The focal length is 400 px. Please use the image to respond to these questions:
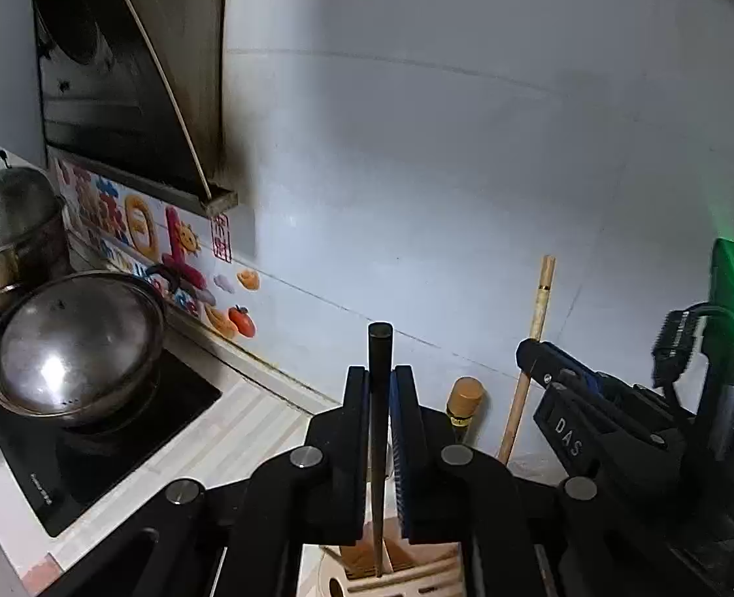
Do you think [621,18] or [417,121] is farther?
[417,121]

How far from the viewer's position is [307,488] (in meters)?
0.07

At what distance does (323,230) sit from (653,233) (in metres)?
0.35

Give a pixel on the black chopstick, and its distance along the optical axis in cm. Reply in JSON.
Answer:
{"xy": [378, 352], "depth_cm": 12.4}

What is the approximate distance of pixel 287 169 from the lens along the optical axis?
1.432 feet

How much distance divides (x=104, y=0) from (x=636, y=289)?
1.811ft

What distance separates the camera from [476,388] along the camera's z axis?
0.40 m

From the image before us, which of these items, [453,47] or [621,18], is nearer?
[621,18]

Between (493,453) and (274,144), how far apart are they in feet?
1.58

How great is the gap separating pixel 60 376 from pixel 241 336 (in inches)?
12.47

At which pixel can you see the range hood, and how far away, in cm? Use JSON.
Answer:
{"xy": [99, 24], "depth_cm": 25.2}

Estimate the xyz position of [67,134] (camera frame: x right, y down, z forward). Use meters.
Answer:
(-0.555, -0.289, 0.537)

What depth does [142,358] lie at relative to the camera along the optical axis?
508mm

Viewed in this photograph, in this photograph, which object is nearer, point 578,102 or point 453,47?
point 578,102

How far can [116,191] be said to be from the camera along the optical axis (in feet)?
2.23

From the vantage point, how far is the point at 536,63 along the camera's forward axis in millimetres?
258

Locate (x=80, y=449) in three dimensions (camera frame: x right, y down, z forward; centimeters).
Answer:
(-45.9, 25.1, 49.0)

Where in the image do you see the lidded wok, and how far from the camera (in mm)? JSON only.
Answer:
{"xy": [74, 346], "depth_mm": 455}

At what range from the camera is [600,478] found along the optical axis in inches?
4.05

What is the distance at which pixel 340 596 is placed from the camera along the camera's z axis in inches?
9.91

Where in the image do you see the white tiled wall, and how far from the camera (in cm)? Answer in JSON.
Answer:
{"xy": [504, 123], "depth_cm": 29.8}
